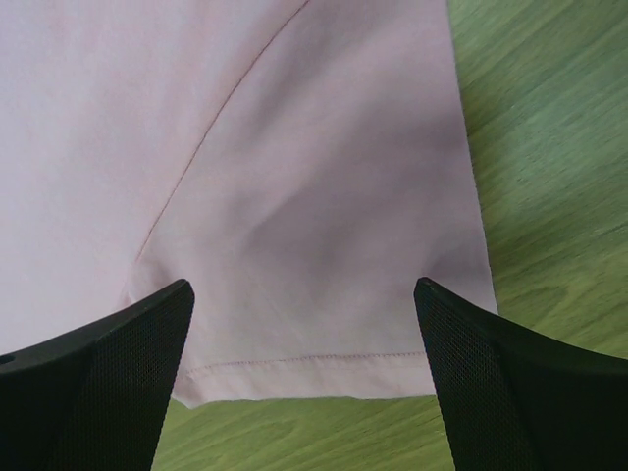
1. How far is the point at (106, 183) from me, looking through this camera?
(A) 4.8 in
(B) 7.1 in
B
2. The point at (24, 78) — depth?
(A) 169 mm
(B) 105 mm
A
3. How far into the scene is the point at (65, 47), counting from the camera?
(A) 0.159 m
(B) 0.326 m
A
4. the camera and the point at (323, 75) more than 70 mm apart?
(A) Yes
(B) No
A
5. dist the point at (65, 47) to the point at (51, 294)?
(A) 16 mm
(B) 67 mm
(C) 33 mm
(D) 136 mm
D
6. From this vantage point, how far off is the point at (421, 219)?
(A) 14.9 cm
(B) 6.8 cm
A
